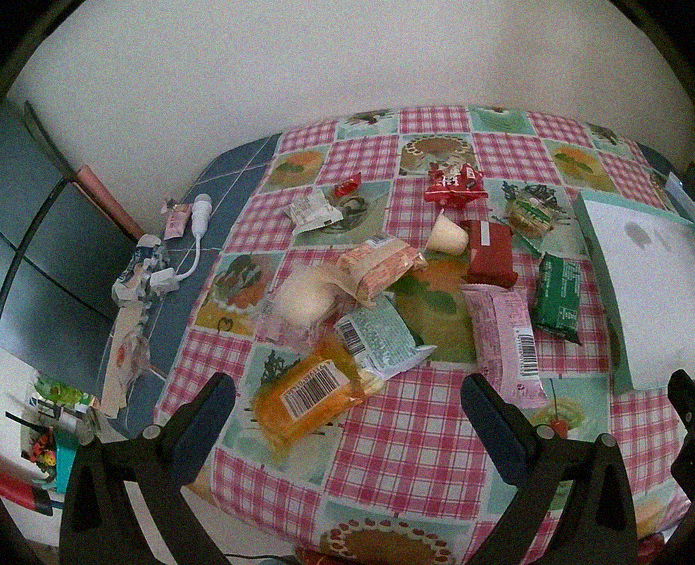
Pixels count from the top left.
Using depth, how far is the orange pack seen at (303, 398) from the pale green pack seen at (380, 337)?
The distance is about 7.7 cm.
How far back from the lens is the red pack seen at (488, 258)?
About 21.6 cm.
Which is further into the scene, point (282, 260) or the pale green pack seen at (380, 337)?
Point (282, 260) is the more distant one.
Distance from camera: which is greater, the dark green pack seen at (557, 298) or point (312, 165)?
Point (312, 165) is deeper.
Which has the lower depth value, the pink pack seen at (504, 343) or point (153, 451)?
Going with point (153, 451).
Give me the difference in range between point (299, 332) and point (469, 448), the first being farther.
Roughly 7.2 cm farther from the camera.
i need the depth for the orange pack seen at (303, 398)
The camera is 18.7 cm from the orange pack seen at (303, 398).
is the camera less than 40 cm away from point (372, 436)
Yes
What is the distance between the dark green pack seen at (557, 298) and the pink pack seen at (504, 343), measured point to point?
About 7.6 cm, straight-line.
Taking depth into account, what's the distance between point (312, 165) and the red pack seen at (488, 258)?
About 34.1 cm apart.
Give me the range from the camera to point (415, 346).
I'd estimate 20.3 cm.
